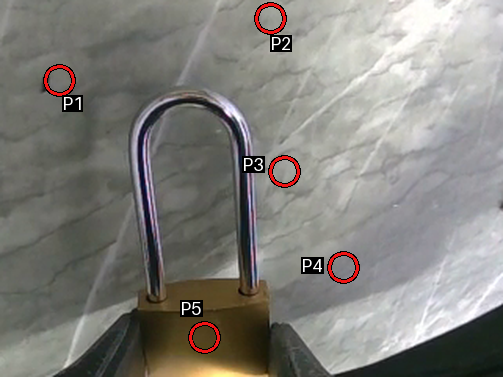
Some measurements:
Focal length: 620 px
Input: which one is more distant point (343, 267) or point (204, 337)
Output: point (343, 267)
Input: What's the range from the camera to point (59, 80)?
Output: 119mm
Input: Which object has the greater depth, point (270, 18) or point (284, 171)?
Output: point (284, 171)
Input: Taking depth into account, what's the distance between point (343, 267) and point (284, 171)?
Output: 59mm
